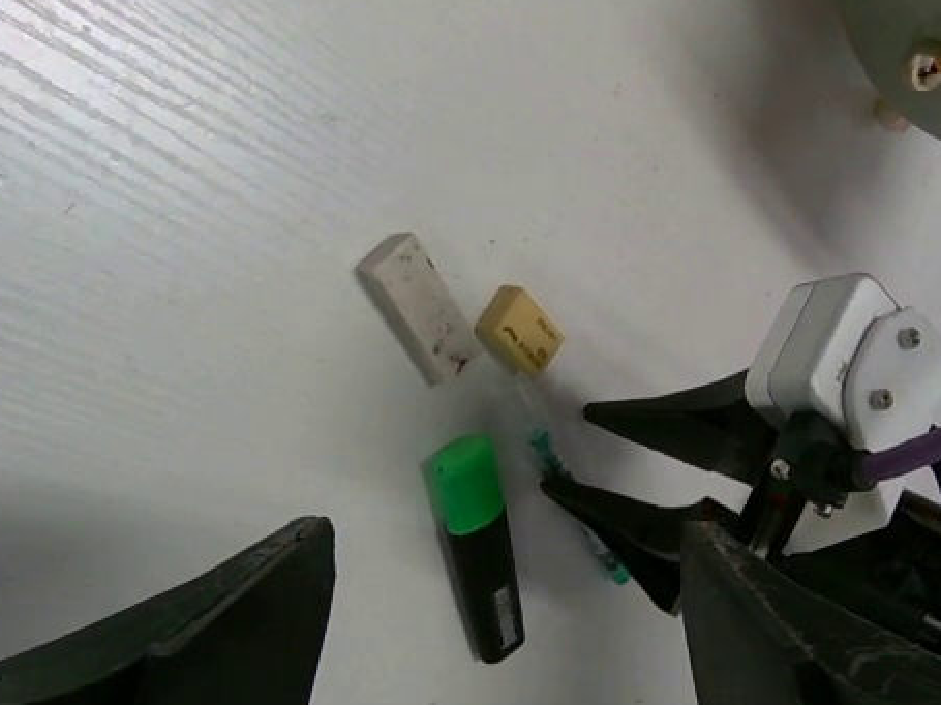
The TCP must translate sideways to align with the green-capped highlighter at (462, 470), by 22 mm to the left.
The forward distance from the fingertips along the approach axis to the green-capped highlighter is 106 mm.
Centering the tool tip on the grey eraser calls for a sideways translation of 41 mm to the left.
